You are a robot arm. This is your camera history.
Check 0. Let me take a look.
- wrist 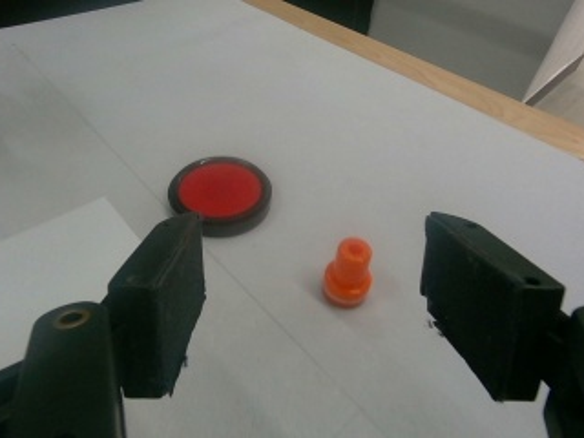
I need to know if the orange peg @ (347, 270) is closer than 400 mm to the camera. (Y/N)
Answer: Y.
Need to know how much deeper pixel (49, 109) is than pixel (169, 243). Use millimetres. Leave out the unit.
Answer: 257
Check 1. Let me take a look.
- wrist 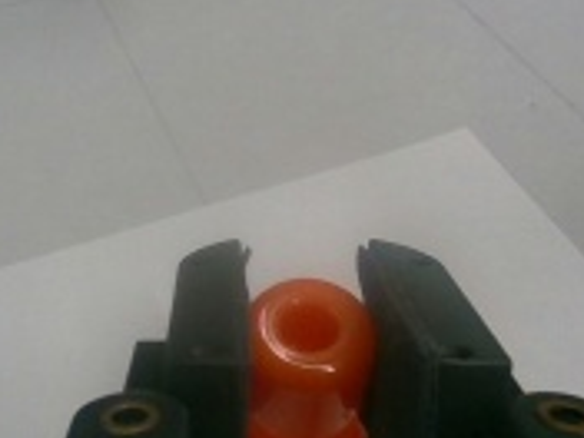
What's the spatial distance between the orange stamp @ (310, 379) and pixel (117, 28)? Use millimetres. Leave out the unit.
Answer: 145
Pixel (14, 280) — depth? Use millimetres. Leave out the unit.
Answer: 138
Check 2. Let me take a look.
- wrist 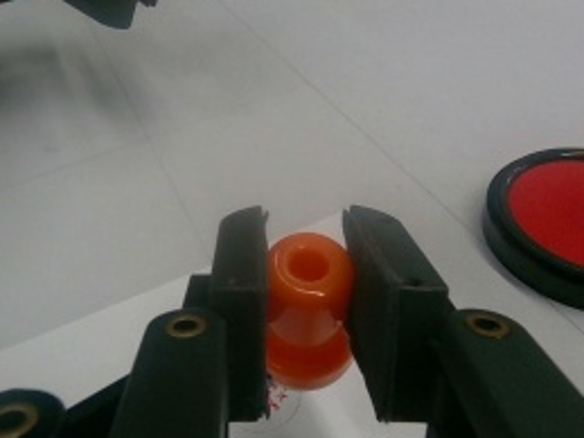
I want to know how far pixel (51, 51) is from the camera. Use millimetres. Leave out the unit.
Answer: 325
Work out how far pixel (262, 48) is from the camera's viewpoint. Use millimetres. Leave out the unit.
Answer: 303
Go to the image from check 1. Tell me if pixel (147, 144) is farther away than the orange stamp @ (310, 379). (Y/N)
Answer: Y.
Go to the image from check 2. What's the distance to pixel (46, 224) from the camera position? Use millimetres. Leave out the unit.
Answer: 207
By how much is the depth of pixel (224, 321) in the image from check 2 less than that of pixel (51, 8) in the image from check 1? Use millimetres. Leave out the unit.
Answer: 134
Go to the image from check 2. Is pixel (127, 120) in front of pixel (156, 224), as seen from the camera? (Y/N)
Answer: N.
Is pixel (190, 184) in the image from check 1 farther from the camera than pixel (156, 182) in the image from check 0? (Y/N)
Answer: N.
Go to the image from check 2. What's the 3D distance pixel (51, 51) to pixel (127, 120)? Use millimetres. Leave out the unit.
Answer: 118
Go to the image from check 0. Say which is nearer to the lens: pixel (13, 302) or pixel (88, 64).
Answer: pixel (13, 302)
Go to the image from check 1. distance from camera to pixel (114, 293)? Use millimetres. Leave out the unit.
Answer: 137
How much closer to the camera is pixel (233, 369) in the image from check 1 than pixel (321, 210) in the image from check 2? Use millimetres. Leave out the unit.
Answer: 131
